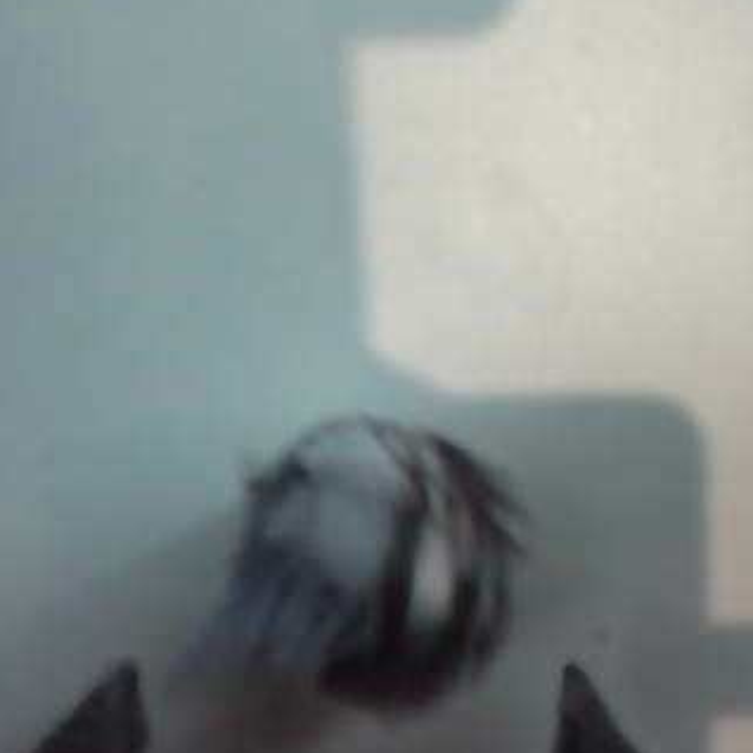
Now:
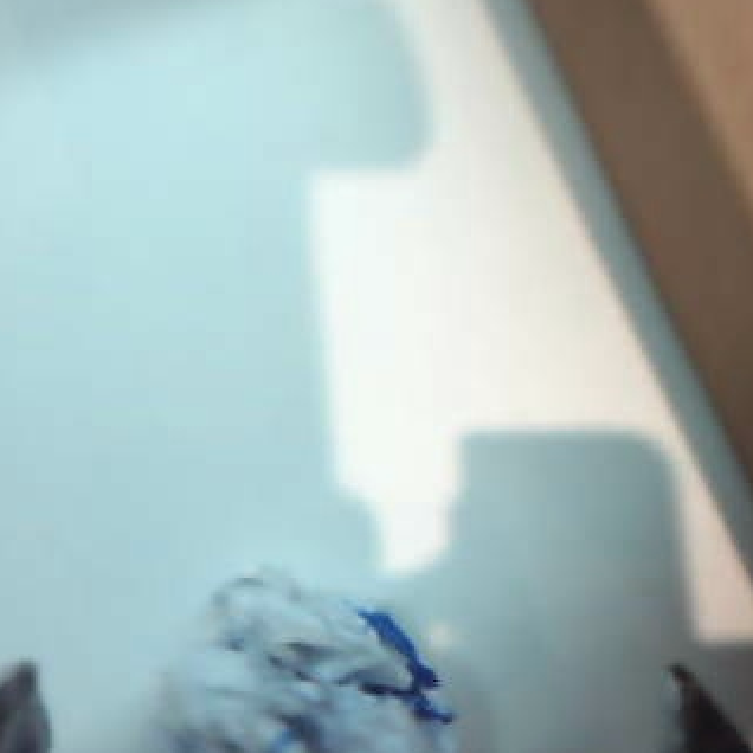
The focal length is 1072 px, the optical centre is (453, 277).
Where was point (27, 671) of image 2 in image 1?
on the gripper
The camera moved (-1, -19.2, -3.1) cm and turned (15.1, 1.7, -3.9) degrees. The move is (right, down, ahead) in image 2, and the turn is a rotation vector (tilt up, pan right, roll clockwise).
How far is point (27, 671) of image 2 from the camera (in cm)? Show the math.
Match in image 1: it moves with the camera, so can't triangulate
Depth by eye ≈ 14.9 cm
